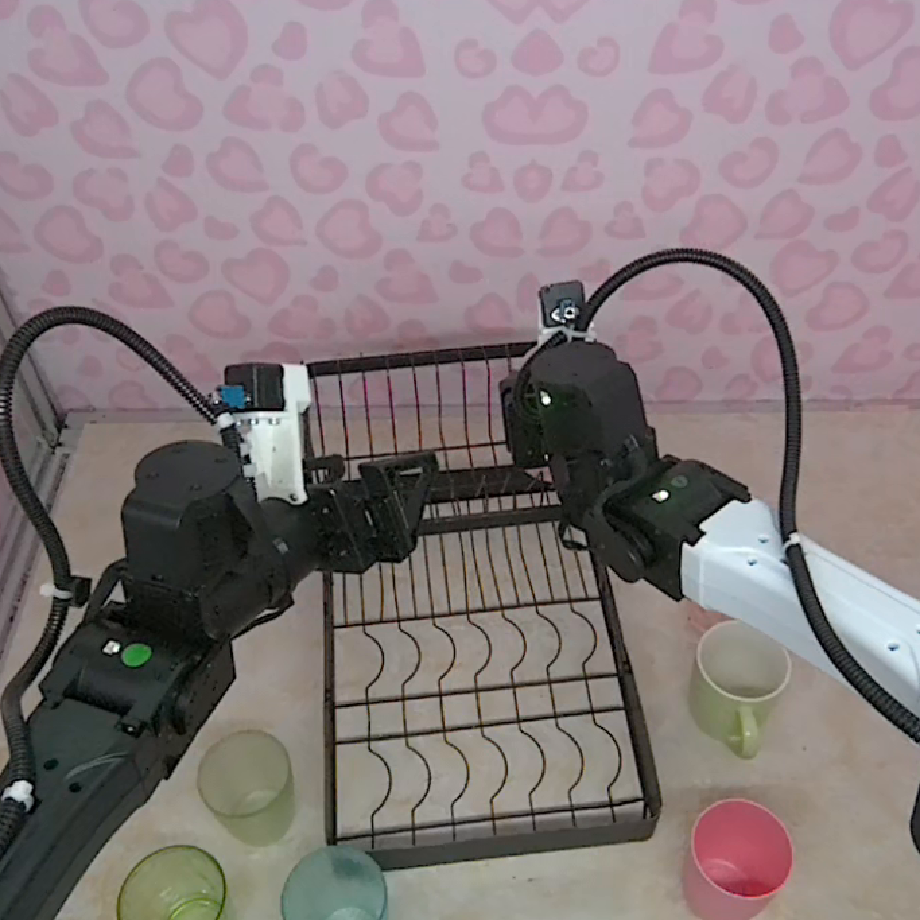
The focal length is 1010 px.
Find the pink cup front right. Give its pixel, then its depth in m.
(740, 856), 0.859 m
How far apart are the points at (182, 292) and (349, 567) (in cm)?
60.4
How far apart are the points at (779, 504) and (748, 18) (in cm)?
53.5
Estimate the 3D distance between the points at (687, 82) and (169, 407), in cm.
71.4
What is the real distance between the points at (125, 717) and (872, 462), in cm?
95.0
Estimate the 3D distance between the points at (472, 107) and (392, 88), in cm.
7.8
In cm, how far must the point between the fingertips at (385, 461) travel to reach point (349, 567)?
11.1
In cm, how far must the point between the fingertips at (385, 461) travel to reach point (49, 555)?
24.6
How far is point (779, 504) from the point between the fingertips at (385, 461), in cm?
28.2
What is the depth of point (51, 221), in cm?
105.8
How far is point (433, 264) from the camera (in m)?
1.107
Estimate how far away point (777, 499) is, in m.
0.616
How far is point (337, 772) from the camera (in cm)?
90.8
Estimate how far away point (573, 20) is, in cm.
91.2
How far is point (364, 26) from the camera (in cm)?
91.8
